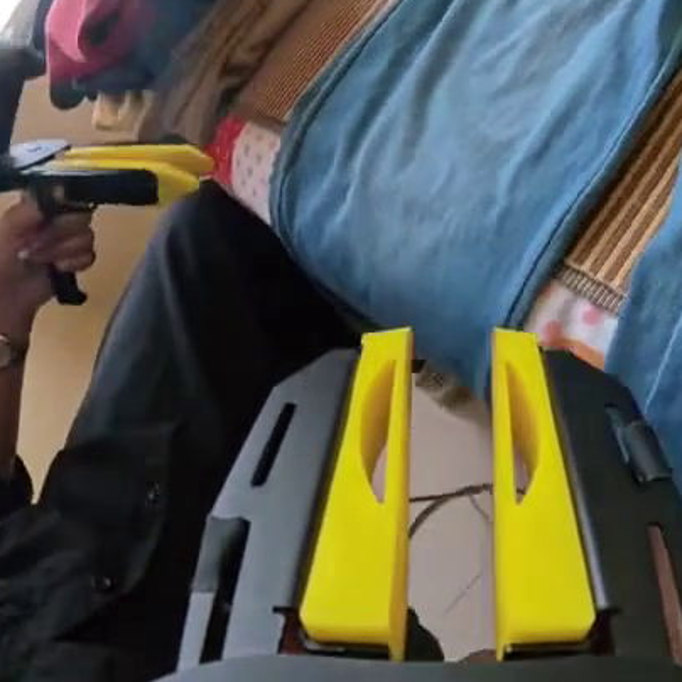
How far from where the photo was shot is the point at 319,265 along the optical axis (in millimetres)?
361

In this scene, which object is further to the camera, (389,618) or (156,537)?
(156,537)

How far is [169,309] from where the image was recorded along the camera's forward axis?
447mm

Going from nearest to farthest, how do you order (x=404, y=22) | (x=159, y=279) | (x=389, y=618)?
(x=389, y=618), (x=404, y=22), (x=159, y=279)

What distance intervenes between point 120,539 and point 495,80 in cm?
40.6

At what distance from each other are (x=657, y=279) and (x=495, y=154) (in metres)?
0.12

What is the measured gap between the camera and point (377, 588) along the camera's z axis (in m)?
0.06

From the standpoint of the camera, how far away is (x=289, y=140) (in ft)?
1.21

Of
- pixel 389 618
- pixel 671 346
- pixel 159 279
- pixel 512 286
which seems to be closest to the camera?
pixel 389 618

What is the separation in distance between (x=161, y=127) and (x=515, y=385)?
0.52 metres

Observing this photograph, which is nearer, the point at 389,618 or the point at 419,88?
the point at 389,618

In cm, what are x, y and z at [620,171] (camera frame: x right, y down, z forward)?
(13.5, -8.6, 19.7)

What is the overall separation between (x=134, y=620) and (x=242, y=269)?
328 millimetres

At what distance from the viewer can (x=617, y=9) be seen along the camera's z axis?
0.20 m

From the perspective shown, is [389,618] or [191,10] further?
[191,10]

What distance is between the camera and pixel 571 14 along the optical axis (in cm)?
22.7

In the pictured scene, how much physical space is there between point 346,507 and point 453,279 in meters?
0.19

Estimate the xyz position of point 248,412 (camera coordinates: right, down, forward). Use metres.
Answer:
(-0.084, 0.063, 0.422)

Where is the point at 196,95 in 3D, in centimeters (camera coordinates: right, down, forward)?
(-16.7, -26.3, 47.4)

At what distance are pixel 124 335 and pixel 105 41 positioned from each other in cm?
28.1

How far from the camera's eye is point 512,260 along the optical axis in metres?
0.22

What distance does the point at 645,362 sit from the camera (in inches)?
6.39

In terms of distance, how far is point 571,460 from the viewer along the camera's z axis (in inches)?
2.96
